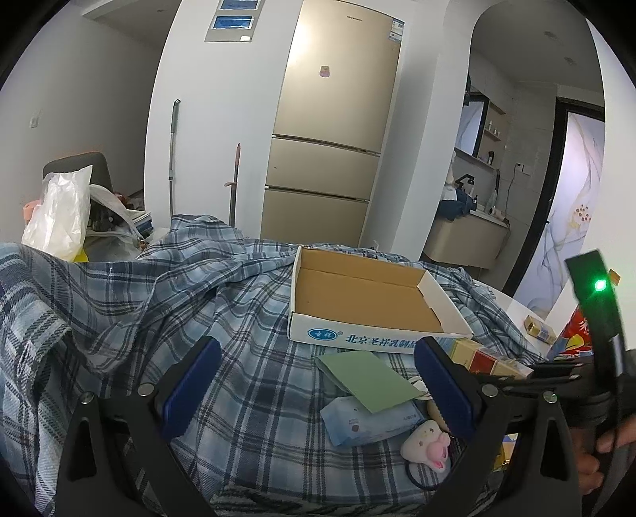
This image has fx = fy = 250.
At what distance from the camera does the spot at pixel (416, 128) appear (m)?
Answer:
1.178 m.
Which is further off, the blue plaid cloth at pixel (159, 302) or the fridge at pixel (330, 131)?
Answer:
The fridge lies farther out.
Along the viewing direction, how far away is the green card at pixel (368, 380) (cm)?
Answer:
Its depth is about 21.0 cm.
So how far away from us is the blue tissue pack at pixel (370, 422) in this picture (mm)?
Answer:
Approximately 166 mm.
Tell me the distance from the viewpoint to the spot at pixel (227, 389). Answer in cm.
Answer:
It's about 18.3 cm away.
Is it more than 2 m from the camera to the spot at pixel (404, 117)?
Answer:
No.
